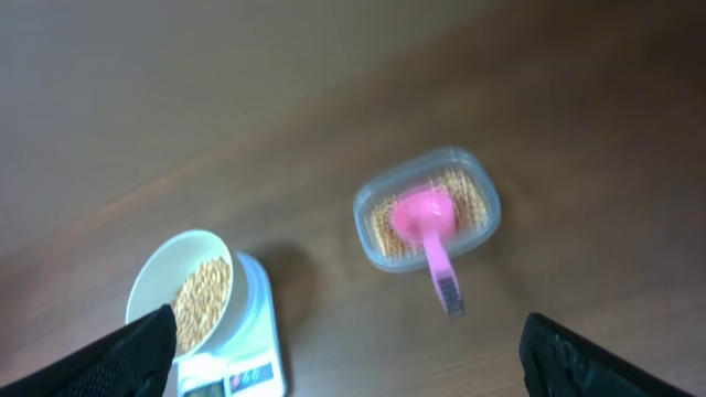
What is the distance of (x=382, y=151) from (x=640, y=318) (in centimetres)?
37.1

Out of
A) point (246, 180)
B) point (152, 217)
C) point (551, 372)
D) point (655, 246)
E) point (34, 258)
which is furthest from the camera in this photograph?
point (34, 258)

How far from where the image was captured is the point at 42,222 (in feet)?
2.51

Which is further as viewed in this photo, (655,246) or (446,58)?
(446,58)

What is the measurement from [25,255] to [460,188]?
0.95 metres

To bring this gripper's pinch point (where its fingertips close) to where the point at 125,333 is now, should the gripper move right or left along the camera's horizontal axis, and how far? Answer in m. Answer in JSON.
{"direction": "left", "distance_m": 0.048}

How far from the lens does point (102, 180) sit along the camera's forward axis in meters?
0.72

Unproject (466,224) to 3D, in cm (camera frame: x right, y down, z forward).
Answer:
(13.7, 3.1, 41.9)

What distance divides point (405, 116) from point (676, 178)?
347 mm

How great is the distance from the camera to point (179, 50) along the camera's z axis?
0.55m

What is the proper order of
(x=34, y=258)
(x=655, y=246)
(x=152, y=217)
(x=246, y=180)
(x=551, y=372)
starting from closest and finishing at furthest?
(x=551, y=372)
(x=655, y=246)
(x=246, y=180)
(x=152, y=217)
(x=34, y=258)

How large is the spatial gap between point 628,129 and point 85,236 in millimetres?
969

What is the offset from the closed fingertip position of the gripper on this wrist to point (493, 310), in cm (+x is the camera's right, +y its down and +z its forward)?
(16.2, 9.2, 30.5)

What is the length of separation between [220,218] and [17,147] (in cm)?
36.6

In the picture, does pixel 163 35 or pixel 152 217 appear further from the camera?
pixel 152 217

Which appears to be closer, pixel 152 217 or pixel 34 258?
pixel 152 217

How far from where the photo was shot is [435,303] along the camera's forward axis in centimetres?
42.7

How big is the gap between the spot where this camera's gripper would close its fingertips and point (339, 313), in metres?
0.39

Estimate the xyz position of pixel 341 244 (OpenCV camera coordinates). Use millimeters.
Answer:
(-11, 66, 512)

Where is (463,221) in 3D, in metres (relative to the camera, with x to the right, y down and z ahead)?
(0.135, 0.027, 0.423)

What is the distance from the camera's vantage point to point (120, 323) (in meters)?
0.60

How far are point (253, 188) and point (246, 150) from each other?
9.5cm

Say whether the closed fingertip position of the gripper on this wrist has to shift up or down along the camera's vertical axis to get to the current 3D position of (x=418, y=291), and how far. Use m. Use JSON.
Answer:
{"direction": "down", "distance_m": 0.081}

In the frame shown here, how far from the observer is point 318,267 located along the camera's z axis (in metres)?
0.51

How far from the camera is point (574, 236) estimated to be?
40.4 centimetres

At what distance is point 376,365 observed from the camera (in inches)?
16.48

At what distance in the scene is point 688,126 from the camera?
413 mm
